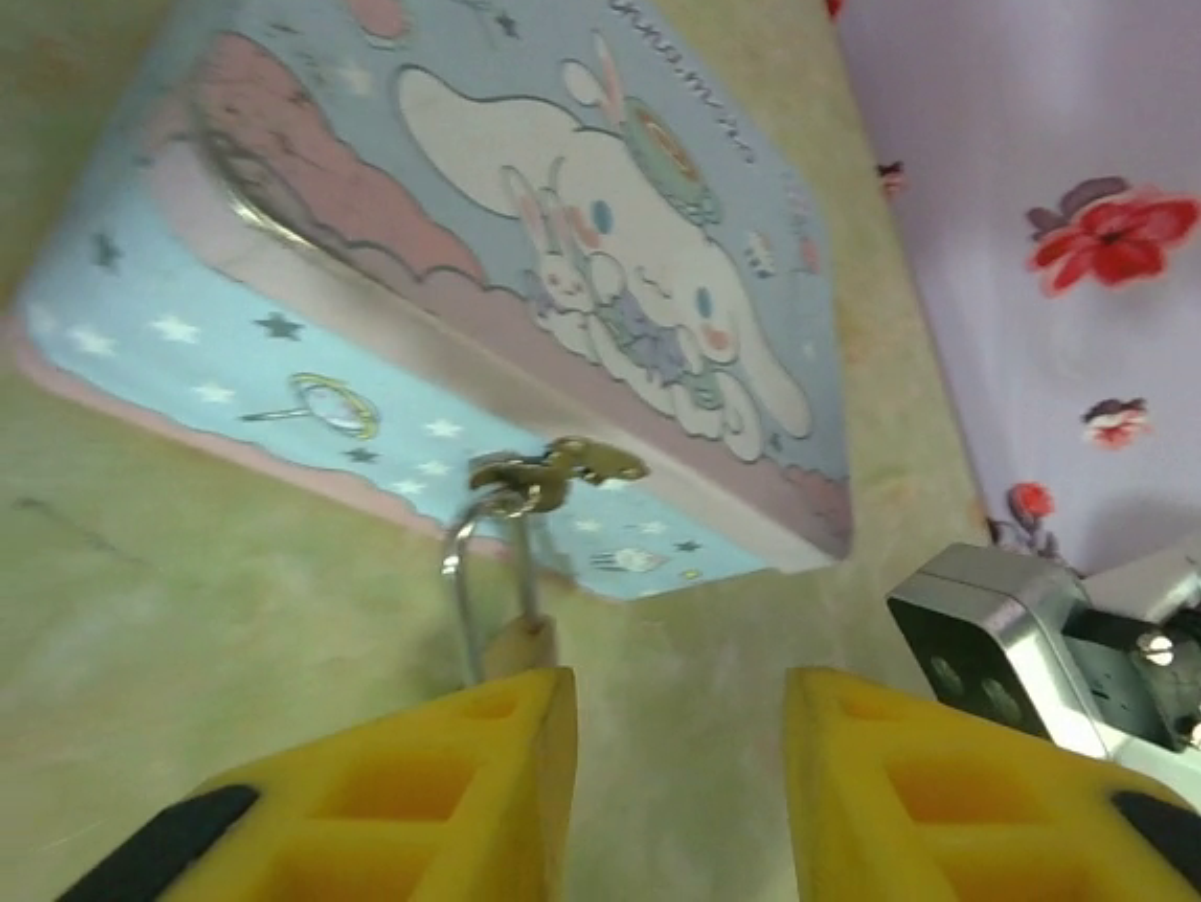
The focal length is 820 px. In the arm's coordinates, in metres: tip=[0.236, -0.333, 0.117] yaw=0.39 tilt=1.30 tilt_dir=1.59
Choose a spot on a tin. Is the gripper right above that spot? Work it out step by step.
Tin: at (524, 212)
Spot straight below the gripper: (219, 751)
Offset right in the image ≈ -0.013 m, ignoring height (the point only appears right of the landing spot because of the viewpoint)
Offset up in the image ≈ 0.080 m
Image right, in the arm's axes = (cos(yaw), sin(yaw)) = (cos(0.39), sin(0.39)) = (0.925, 0.380)
Image up, in the arm's axes = (-sin(yaw), cos(yaw)) = (-0.380, 0.925)
Move = offset right · image right + offset up · image up = -0.013 · (0.925, 0.380) + 0.080 · (-0.380, 0.925) = (-0.042, 0.069) m
New position = tip + move = (0.236, -0.333) + (-0.042, 0.069) = (0.194, -0.264) m
Length of the move = √((-0.042)² + 0.069²) = 0.081 m
Lined up (within 0.02 m)? 0.081 ≥ 0.02, so no
